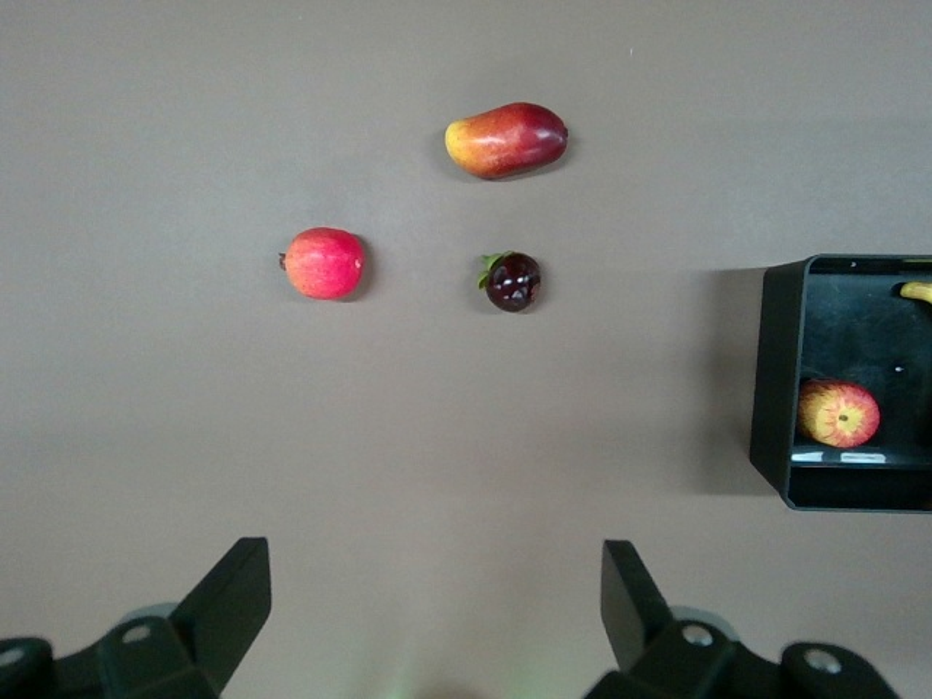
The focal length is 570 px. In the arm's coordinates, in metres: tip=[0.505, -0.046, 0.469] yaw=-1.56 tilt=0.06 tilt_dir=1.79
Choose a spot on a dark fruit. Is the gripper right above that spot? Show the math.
Dark fruit: pixel (510, 280)
Spot straight below the gripper: (487, 368)
Offset right in the image ≈ 0.026 m
Offset up in the image ≈ 0.096 m
Image right, in the arm's axes = (cos(yaw), sin(yaw)) = (cos(-1.56), sin(-1.56)) = (0.011, -1.000)
Image up, in the arm's axes = (-sin(yaw), cos(yaw)) = (1.000, 0.011)
Move = offset right × image right + offset up × image up = 0.026 × (0.011, -1.000) + 0.096 × (1.000, 0.011) = (0.096, -0.025) m
Goal = tip + move = (0.505, -0.046) + (0.096, -0.025) = (0.601, -0.071) m
Length of the move = √(0.096² + (-0.025)²) = 0.099 m
Lined up (within 0.02 m)? 0.099 ≥ 0.02, so no
